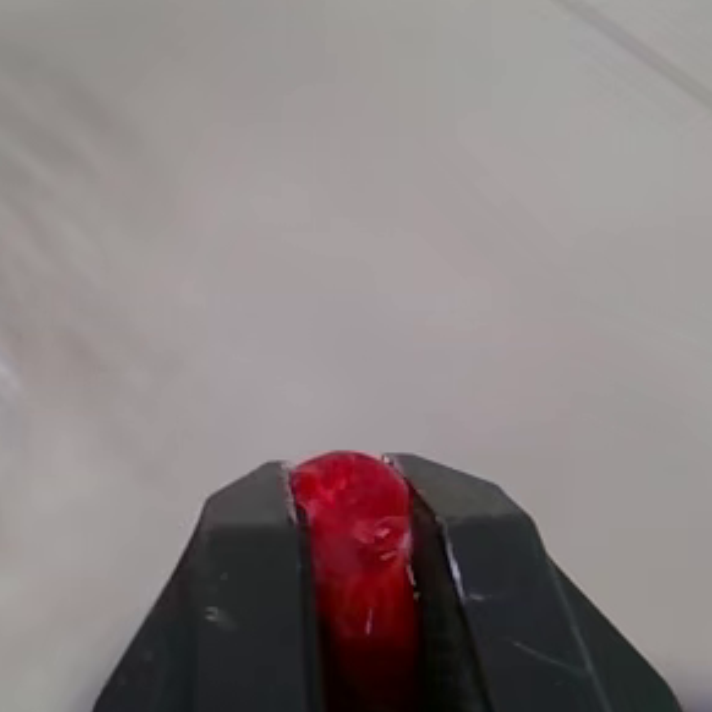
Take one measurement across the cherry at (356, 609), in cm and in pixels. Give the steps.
Real size ≈ 2.1 cm
Edge pixels: (350, 453), (360, 697)
Apparent size = sqrt((360 - 350)^2 + (697 - 453)^2) = 244 px
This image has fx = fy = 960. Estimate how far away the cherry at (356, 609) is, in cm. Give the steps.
Depth = focal length * real size / apparent size = 960 * 2.1 / 244 = 8.3 cm
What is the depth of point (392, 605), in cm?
7.4
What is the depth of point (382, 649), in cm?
7.4
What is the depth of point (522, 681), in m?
0.061
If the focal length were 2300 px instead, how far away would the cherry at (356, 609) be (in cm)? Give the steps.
Depth = focal length * real size / apparent size = 2300 * 2.1 / 244 = 19.8 cm
